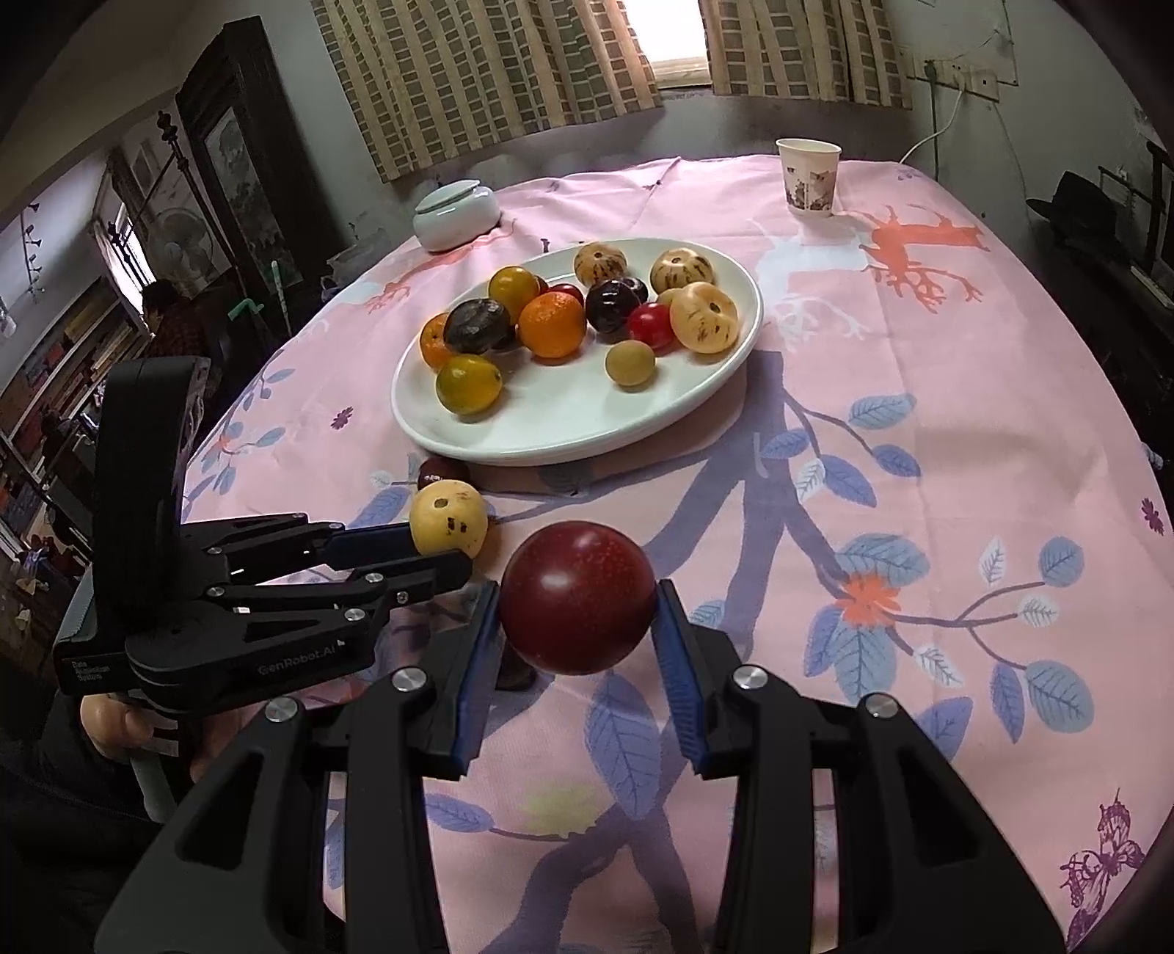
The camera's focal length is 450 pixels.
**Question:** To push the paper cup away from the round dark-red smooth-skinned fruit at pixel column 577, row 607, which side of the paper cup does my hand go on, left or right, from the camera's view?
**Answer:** left

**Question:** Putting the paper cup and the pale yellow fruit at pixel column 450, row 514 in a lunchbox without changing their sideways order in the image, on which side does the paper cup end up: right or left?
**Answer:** right

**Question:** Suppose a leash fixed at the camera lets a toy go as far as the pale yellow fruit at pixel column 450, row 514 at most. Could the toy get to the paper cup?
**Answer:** no

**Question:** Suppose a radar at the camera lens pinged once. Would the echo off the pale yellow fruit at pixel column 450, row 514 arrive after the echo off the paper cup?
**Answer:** no

